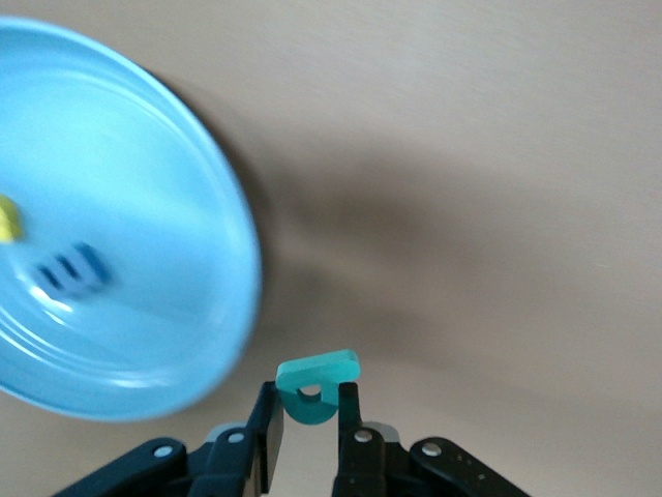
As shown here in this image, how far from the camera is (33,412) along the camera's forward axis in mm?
269

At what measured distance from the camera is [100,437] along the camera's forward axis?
0.270m

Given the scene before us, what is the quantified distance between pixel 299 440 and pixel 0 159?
228 mm

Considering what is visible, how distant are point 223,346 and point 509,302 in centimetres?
14.9

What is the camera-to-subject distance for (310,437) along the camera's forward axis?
0.249 metres

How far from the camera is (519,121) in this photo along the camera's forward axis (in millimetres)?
175

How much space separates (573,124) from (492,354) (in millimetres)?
120

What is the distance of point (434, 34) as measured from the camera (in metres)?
0.168

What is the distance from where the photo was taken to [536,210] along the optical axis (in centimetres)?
18.7

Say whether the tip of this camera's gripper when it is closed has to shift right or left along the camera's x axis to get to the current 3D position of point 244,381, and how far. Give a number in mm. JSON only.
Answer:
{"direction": "left", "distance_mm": 43}

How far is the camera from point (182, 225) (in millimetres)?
204

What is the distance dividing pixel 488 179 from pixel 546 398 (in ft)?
0.422

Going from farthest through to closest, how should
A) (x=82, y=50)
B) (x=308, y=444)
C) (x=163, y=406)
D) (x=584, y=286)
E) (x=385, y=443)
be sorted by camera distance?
(x=308, y=444) → (x=163, y=406) → (x=584, y=286) → (x=82, y=50) → (x=385, y=443)

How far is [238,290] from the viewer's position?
0.200 m

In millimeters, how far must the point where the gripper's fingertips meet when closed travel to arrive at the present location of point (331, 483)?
130

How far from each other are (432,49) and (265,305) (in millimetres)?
149

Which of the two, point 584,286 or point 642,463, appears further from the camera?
point 642,463

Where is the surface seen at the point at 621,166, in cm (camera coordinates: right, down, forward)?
(12.8, -3.9, 17.7)

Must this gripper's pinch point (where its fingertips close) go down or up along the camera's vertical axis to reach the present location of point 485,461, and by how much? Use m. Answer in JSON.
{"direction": "down", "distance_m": 0.064}

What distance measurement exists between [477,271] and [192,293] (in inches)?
5.87

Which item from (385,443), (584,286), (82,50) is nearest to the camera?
(385,443)

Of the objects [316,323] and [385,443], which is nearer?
[385,443]

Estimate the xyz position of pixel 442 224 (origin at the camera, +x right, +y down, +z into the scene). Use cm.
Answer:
(5.2, -1.4, 19.5)

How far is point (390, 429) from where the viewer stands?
0.564ft

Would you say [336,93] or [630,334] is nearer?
[336,93]

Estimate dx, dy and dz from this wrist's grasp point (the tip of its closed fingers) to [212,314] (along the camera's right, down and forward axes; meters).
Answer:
(-0.055, -0.029, 0.051)

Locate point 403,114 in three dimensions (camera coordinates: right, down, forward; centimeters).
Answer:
(3.1, -6.2, 18.0)
